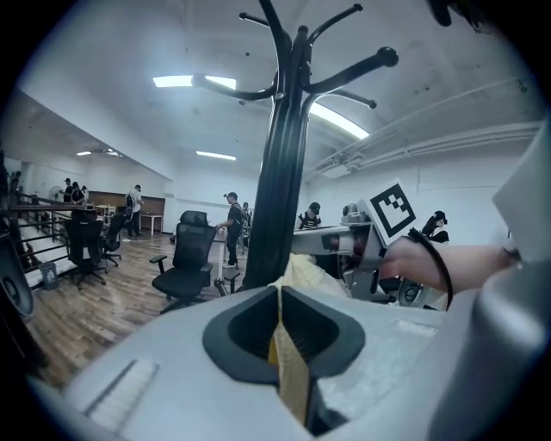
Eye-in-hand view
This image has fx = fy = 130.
**Question:** I want to know how far the spot at (235,118) is from the camera. [m] Answer in a sentence.
**Answer:** The spot at (235,118) is at a depth of 2.45 meters.

**Question:** the depth at the spot at (349,265) (m)? Answer in a sentence.
**Answer:** The picture puts the spot at (349,265) at a depth of 0.18 meters.

**Question:** In terms of distance to the camera, which is greater: the spot at (336,192) or the spot at (325,121)? Answer in a sentence.
**Answer:** Of the spot at (336,192) and the spot at (325,121), the one with the larger depth is the spot at (336,192).

**Question:** Depth reading at the spot at (294,241) (m)? Answer in a sentence.
**Answer:** The estimated depth of the spot at (294,241) from the camera is 0.17 meters.

